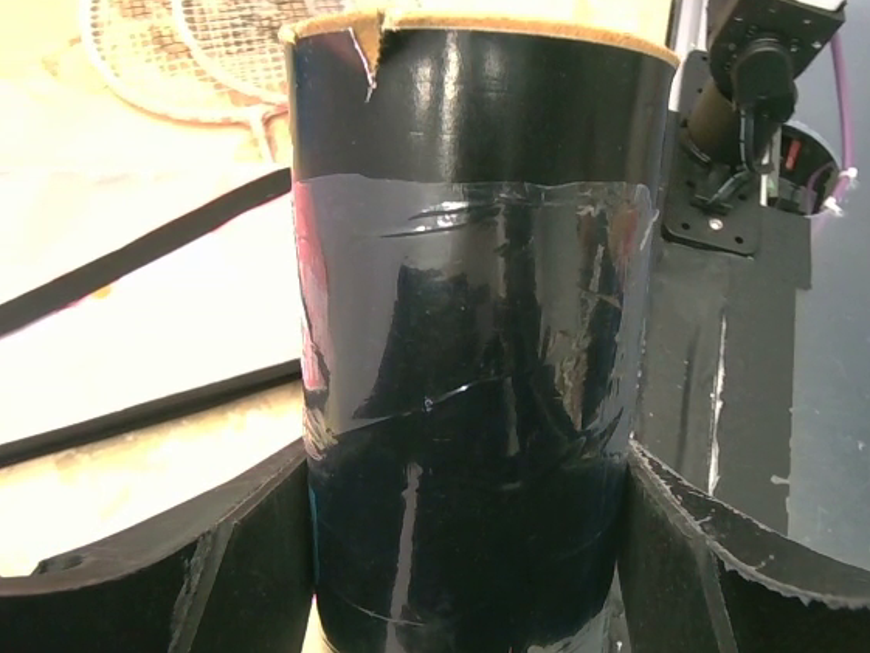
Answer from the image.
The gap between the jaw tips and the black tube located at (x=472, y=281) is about 2.8 inches.
